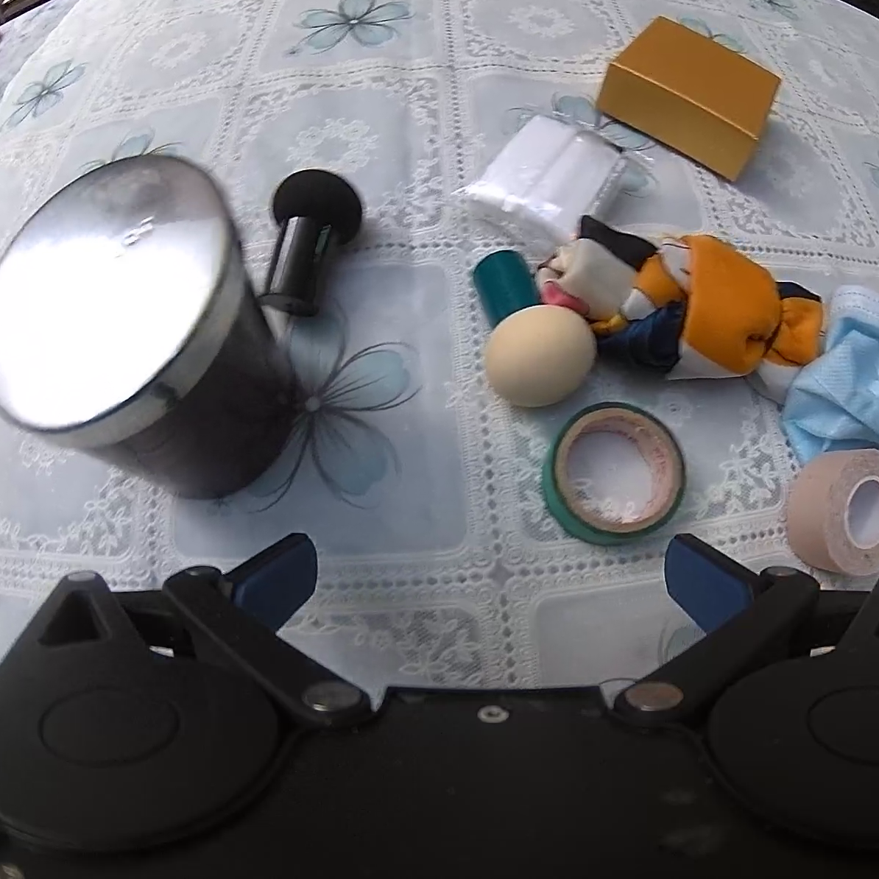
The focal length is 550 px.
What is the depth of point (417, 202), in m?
0.237
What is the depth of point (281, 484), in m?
0.187
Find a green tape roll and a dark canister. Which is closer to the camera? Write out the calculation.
Green tape roll: pixel (582, 521), depth ≈ 18.2 cm
Dark canister: pixel (128, 345), depth ≈ 10.1 cm
Comparison: 10.1 < 18.2
Closer to the camera: dark canister
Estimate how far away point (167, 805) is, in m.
0.036
